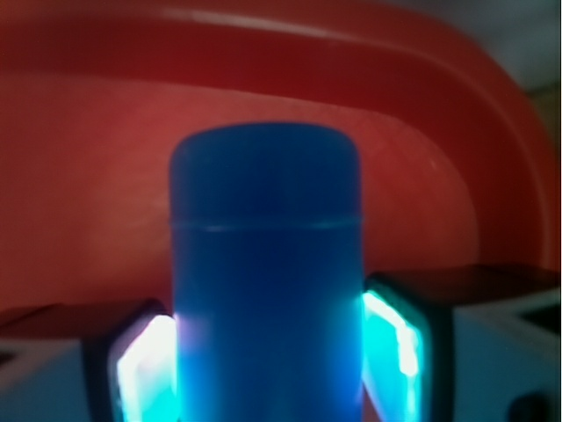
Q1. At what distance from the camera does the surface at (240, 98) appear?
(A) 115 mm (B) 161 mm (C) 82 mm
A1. C

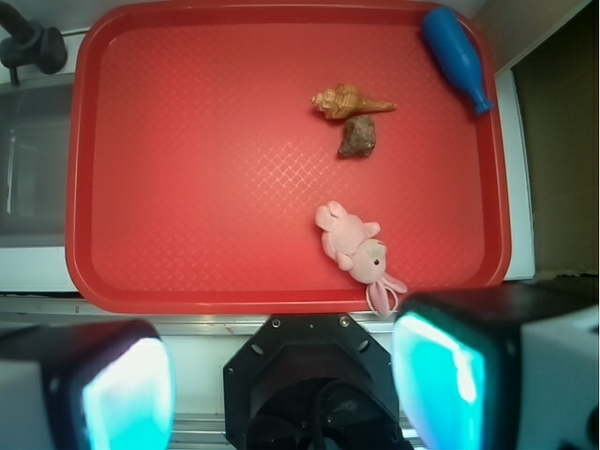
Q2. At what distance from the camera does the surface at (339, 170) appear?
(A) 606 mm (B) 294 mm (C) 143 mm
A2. B

